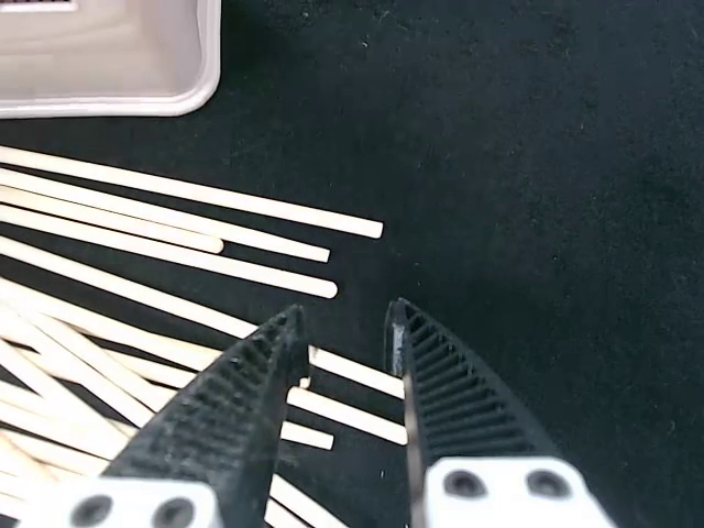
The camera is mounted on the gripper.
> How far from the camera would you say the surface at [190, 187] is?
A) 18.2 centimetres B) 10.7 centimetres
A
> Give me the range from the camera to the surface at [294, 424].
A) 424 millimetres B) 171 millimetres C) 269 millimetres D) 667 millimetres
B
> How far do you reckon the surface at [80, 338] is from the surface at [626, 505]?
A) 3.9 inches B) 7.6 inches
B
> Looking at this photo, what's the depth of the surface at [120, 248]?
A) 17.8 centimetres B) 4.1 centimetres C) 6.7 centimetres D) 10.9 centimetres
A
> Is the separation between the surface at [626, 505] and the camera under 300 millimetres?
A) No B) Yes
B
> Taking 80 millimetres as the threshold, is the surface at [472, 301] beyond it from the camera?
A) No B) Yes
B
